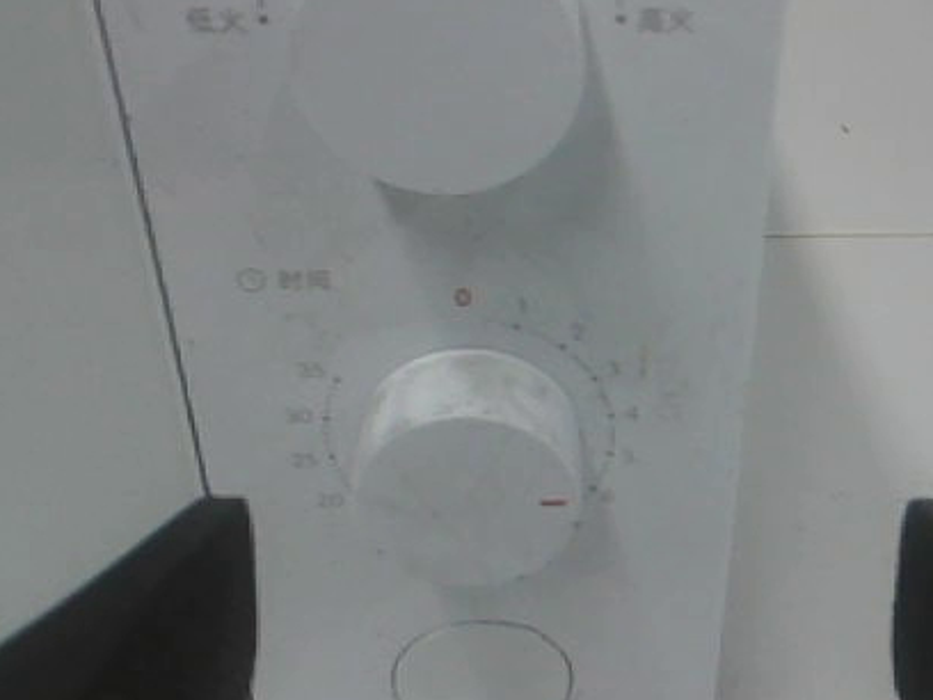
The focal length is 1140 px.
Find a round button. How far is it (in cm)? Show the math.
Location: (476, 682)
Opposite edges: (392, 681), (575, 681)
Span in the image = 575 - 392 = 183 px
Real span ≈ 3.6 cm
Distance = focal length * real span / span in the image = 1140 * 3.6 / 183 = 22.4 cm
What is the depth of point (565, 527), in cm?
18.4
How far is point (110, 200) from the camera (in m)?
0.170
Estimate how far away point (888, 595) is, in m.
0.309
